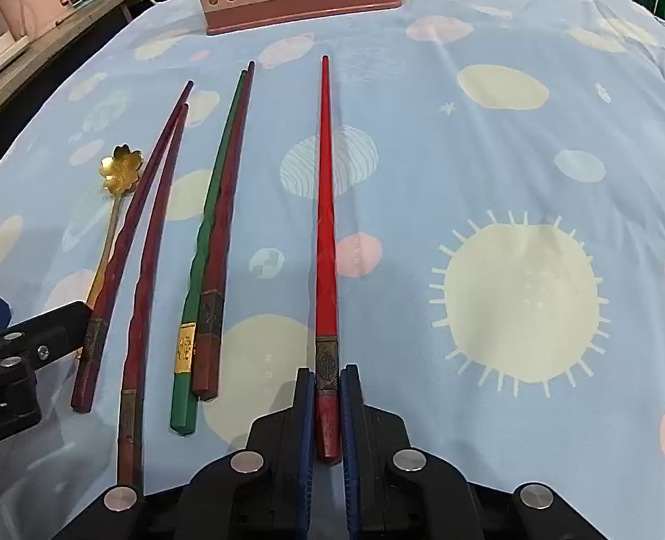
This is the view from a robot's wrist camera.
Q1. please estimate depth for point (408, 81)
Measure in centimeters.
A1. 21.4

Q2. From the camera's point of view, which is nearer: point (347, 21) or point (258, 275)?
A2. point (258, 275)

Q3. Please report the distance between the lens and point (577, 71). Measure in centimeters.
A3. 20.1

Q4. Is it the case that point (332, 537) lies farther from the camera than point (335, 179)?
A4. Nope.

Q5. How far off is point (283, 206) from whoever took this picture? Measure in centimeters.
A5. 17.2

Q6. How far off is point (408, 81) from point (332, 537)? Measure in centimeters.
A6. 22.0

